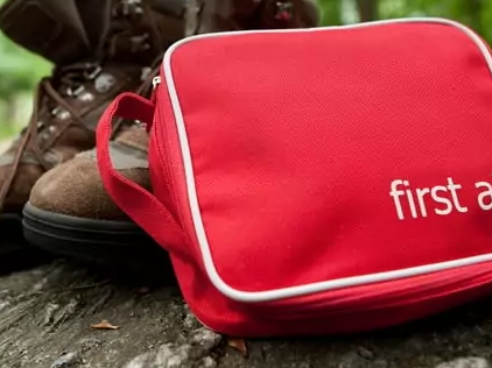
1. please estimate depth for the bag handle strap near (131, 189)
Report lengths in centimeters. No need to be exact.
47 centimeters, roughly.
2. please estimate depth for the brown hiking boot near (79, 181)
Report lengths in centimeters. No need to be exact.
52 centimeters, roughly.
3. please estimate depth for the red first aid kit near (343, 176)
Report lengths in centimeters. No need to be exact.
43 centimeters, roughly.
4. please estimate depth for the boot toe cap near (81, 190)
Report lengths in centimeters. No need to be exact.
52 centimeters, roughly.
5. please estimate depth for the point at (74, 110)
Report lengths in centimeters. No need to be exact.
64 centimeters, roughly.
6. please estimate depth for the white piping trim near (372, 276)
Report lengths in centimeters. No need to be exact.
40 centimeters, roughly.
